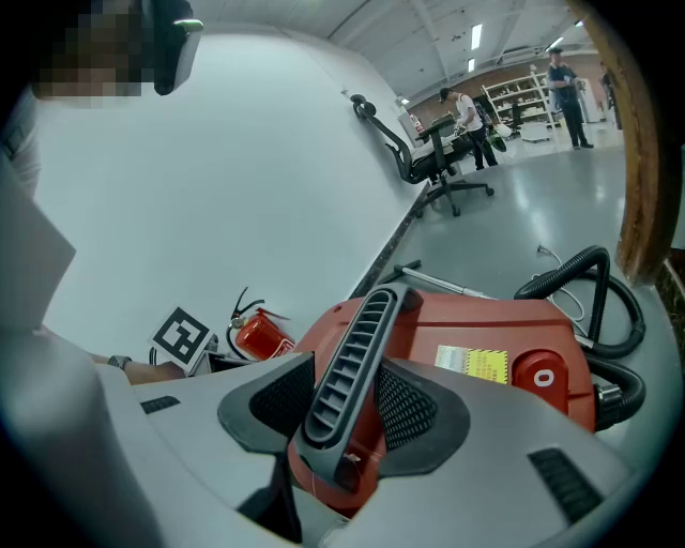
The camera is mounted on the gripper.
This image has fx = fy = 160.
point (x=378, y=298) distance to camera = 12.6 cm
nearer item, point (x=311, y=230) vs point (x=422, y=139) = Point (x=311, y=230)
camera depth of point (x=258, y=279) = 56.0 cm
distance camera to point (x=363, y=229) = 94.9 cm
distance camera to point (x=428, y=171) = 101.0 cm
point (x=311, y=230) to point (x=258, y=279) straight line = 32.3 cm
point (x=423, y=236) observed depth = 108.5 cm
